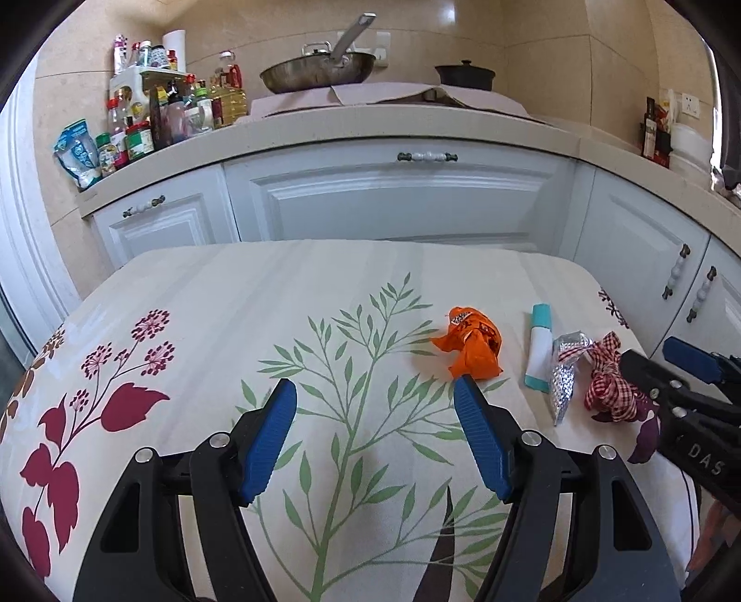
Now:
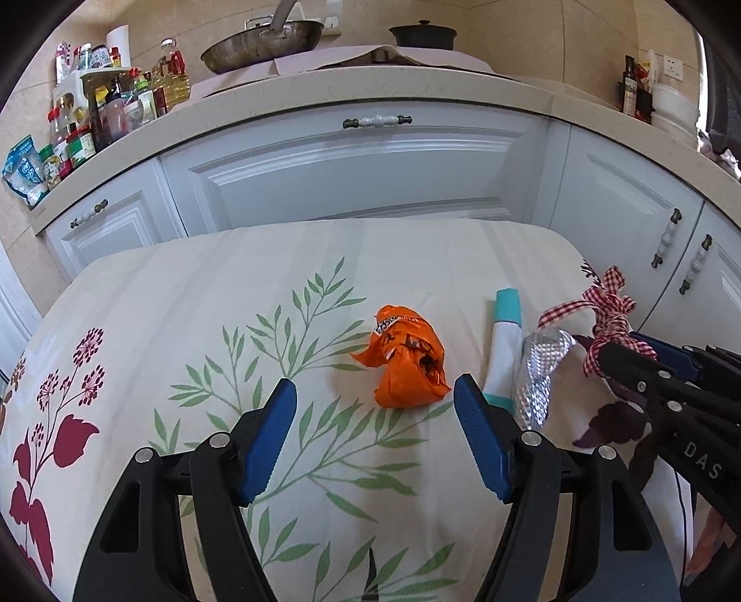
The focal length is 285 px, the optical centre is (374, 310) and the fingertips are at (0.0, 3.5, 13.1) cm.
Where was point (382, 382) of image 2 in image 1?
[458, 358]
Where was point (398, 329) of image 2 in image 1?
[473, 318]
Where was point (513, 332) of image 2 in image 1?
[547, 334]
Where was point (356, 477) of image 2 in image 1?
[436, 431]
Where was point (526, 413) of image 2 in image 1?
[559, 395]
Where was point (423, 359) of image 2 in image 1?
[489, 341]
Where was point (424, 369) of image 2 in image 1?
[490, 349]
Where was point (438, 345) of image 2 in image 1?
[498, 334]
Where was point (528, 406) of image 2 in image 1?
[560, 389]
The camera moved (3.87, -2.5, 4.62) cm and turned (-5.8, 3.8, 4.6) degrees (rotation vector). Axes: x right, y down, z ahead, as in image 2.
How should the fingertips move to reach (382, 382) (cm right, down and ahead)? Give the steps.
In image 1: (458, 358)
Lens distortion: small
Corrected for the turn = (458, 358) rotated by (5.8, -3.8, -4.6) degrees = (439, 322)
Parallax in y = 322 - 382 = -60 px
Pixels from centre = 322 - 310 = 12 px
Depth = (focal length * move down - pixels from centre * move ahead) / parallax = (285 * (-2.5) - 12 * 4.62) / (-60) = (-712.5 - 55.44) / (-60) = -767.94 / (-60) = 12.8 cm
Right of the camera = (x - centre x) * depth / focal length = (382 - 374) * 12.8 / 285 = 0.4 cm
Down from the camera = (y - centre y) * depth / focal length = (382 - 310) * 12.8 / 285 = 3.2 cm
Offset = (right, down, depth) - fingertips = (0.4, 3.2, 12.8) - (0.0, 3.5, 13.1) = (0.4, -0.3, -0.3) cm
If I closed now, would that point be between the fingertips? yes
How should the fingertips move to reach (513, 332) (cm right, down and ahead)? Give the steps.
In image 1: (547, 334)
Lens distortion: noticeable, but triangulation still works here
Corrected for the turn = (547, 334) rotated by (5.8, -3.8, -4.6) degrees = (522, 292)
Parallax in y = 292 - 332 = -40 px
Pixels from centre = 292 - 310 = -18 px
Depth = (focal length * move down - pixels from centre * move ahead) / parallax = (285 * (-2.5) - (-18) * 4.62) / (-40) = (-712.5 - (-83.16)) / (-40) = -629.34 / (-40) = 15.7 cm
Right of the camera ≈ 8.4 cm
Down from the camera ≈ 1.3 cm
Offset = (right, down, depth) - fingertips = (8.4, 1.3, 15.7) - (0.0, 3.5, 13.1) = (8.4, -2.2, 2.6) cm
If I closed now, would that point be between the fingertips? no
